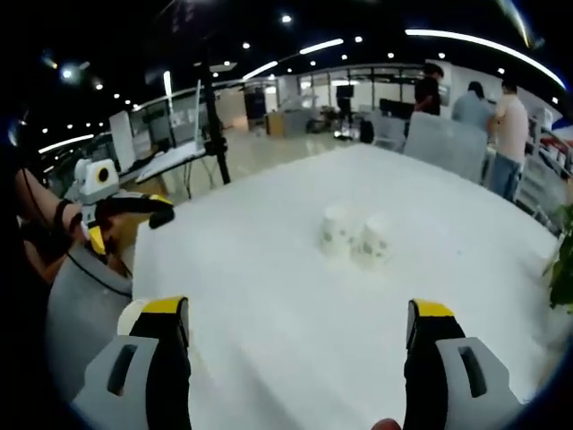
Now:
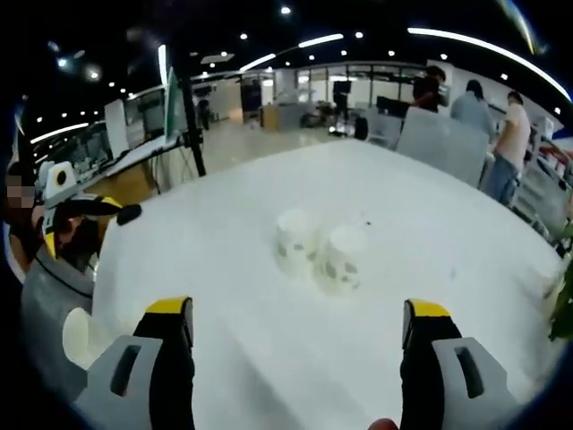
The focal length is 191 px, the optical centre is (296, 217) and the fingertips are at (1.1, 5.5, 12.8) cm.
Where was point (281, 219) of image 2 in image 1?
[327, 211]
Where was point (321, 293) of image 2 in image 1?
[357, 269]
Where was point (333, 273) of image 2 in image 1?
[369, 250]
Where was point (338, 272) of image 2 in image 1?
[374, 249]
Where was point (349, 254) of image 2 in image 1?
[382, 234]
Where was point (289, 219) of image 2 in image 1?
[333, 210]
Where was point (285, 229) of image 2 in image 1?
[331, 218]
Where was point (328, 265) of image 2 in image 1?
[365, 245]
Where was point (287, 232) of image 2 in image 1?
[333, 220]
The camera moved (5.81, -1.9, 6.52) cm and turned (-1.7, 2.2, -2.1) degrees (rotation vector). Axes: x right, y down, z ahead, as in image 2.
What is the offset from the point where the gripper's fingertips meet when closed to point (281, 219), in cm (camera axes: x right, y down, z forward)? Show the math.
In image 1: (327, 211)
Lens distortion: small
With the camera's turn undone = (327, 211) rotated by (1.7, -2.2, 2.1) degrees = (320, 206)
Parallax in x = 320 - 281 = 39 px
Pixels from centre = 320 - 296 = 24 px
Depth = (focal length * move right - pixels from centre * move ahead) / parallax = (191 * 5.81 - 24 * 6.52) / 39 = (1109.71 - 156.48) / 39 = 953.23 / 39 = 24.4 cm
Right of the camera = (x - centre x) * depth / focal length = (281 - 296) * 24.4 / 191 = -1.9 cm
Down from the camera = (y - centre y) * depth / focal length = (219 - 217) * 24.4 / 191 = 0.3 cm
Offset = (right, down, depth) - fingertips = (-1.9, 0.3, 24.4) - (1.1, 5.5, 12.8) = (-3.0, -5.2, 11.6) cm
Between the fingers? no
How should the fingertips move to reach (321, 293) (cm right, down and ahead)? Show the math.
In image 1: (357, 269)
Lens distortion: too large to triangulate
Estimated depth: about 25.0 cm
Right of the camera: about 3.6 cm
Down from the camera: about 10.6 cm
Offset = (right, down, depth) - fingertips = (3.6, 10.6, 25.0) - (1.1, 5.5, 12.8) = (2.5, 5.1, 12.2) cm
Between the fingers? no
